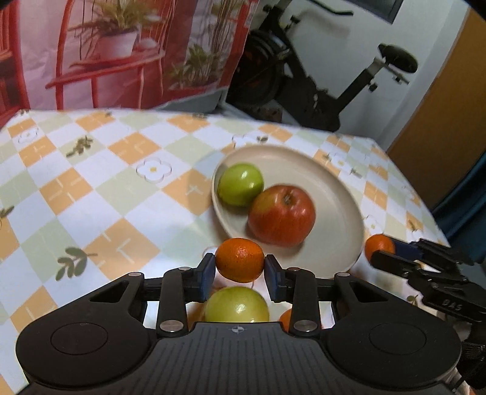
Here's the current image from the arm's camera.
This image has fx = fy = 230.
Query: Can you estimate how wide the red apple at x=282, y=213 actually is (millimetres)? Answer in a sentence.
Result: The true width of the red apple at x=282, y=213 is 63 mm.
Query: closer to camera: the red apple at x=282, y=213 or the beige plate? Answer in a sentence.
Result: Between the red apple at x=282, y=213 and the beige plate, the one that comes first in depth is the red apple.
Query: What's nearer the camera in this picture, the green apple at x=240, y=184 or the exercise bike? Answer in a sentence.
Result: Between the green apple at x=240, y=184 and the exercise bike, the one more in the foreground is the green apple.
